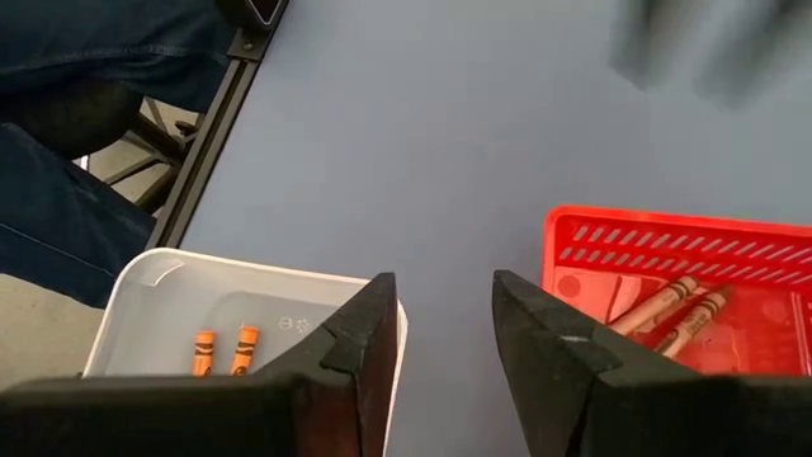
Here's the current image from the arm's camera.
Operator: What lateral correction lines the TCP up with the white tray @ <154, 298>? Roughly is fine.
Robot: 0.13 m to the left
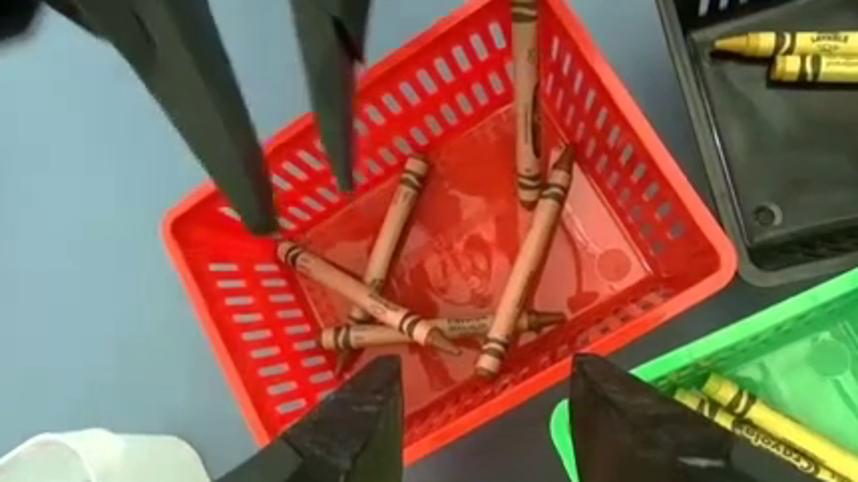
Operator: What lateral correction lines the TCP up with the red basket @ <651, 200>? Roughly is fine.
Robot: 0.06 m to the right
